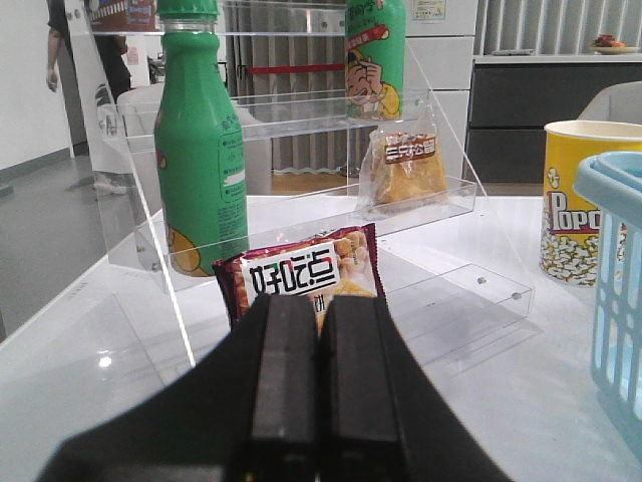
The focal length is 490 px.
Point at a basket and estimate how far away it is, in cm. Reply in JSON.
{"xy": [609, 176], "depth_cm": 33.0}
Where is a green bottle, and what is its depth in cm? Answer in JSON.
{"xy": [197, 131], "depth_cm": 35.2}
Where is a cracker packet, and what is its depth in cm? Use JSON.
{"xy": [331, 265], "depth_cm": 38.9}
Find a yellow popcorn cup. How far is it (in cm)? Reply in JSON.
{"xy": [569, 220], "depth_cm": 56.2}
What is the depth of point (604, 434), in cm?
36.0
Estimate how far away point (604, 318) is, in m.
0.37
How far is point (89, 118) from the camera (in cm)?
45.3
